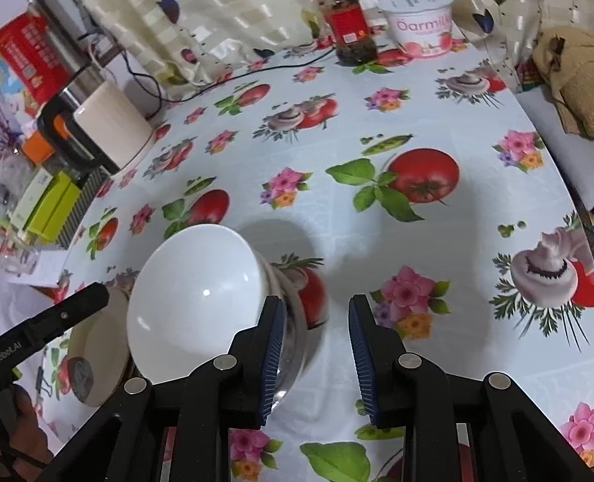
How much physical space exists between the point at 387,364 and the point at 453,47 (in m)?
0.47

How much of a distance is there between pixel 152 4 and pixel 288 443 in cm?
72.1

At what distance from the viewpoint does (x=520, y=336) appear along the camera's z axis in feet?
0.50

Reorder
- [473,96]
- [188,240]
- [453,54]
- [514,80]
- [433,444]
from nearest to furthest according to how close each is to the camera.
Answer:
1. [433,444]
2. [188,240]
3. [473,96]
4. [453,54]
5. [514,80]

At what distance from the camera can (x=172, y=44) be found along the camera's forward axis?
1.685 feet

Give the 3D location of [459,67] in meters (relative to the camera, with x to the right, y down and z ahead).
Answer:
(0.214, -0.229, 0.306)

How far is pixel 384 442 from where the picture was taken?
158mm

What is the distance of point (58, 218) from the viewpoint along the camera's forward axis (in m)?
0.53

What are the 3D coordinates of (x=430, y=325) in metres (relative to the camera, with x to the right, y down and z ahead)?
(0.091, 0.059, 0.186)

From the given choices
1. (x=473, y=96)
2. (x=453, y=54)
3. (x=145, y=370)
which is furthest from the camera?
(x=453, y=54)

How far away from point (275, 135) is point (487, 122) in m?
0.26

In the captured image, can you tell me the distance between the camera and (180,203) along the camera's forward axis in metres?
0.39

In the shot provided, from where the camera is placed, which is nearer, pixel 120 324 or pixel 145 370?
pixel 145 370

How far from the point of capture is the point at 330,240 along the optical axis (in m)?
0.26

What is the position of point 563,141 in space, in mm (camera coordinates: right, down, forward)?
(457, -167, 341)

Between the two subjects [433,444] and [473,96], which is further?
[473,96]

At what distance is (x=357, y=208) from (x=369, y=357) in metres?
0.19

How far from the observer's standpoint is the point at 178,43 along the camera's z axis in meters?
0.52

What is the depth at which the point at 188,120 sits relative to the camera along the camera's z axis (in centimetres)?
53.7

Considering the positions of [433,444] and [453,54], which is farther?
[453,54]

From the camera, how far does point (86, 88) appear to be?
1.365 feet

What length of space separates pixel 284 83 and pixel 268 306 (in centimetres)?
44.3

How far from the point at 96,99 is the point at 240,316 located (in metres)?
0.53
